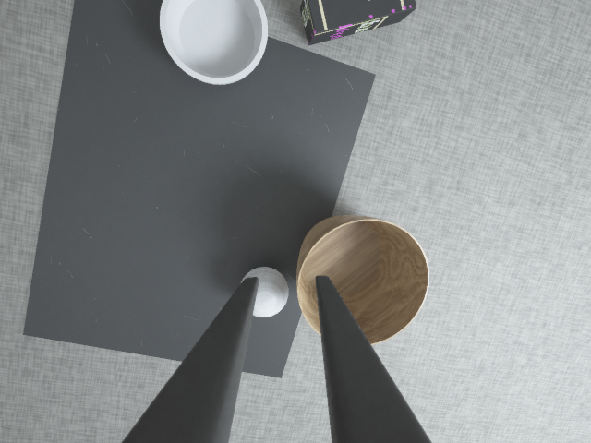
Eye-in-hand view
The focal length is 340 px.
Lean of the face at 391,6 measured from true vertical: 90 deg
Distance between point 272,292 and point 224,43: 184 mm
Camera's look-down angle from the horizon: 75 deg
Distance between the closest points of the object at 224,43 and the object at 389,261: 117 mm
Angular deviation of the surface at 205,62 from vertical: 90 deg
